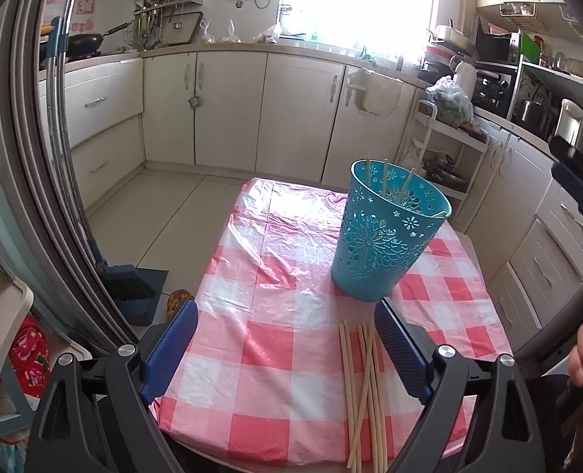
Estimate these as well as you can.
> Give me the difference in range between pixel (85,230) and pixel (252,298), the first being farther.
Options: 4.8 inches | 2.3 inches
4.8 inches
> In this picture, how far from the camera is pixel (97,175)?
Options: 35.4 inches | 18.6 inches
35.4 inches
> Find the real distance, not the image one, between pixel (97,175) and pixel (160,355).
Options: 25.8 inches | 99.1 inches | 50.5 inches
50.5 inches
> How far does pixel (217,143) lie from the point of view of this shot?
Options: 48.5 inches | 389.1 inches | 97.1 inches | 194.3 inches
48.5 inches
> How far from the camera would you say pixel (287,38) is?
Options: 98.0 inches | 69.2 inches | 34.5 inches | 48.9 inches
48.9 inches
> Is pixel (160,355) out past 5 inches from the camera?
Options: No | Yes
No
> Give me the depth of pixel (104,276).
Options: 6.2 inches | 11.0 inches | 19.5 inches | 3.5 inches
19.5 inches
